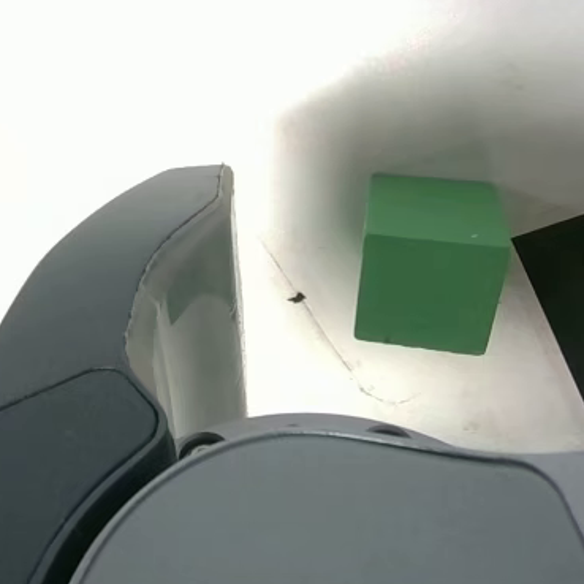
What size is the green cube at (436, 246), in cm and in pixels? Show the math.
Real size: about 5.3 cm
Endpoints: (425, 347), (444, 180)
Size in pixels = sqrt((444 - 425)^2 + (347 - 180)^2) = 168 px
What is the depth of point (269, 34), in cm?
19.3
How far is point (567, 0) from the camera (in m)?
0.168
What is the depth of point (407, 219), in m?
0.182
